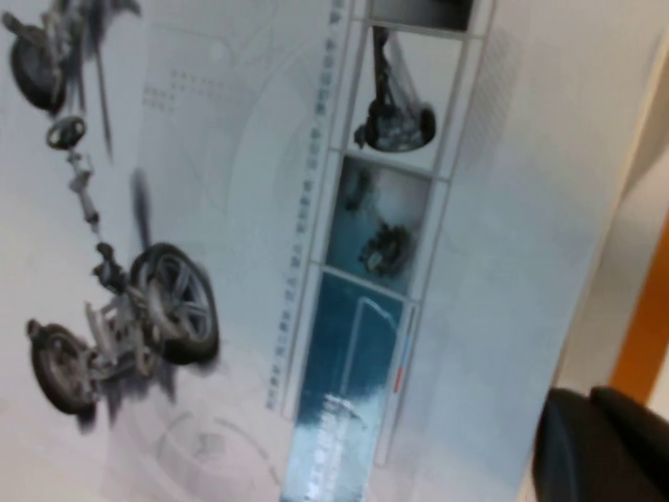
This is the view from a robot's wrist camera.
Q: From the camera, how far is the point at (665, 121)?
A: 126 millimeters
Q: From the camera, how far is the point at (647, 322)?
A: 133 millimeters
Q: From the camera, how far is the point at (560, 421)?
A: 104 millimeters
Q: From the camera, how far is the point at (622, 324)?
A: 135 millimeters
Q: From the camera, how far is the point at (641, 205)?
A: 130 millimeters
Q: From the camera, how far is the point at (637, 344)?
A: 134 millimeters
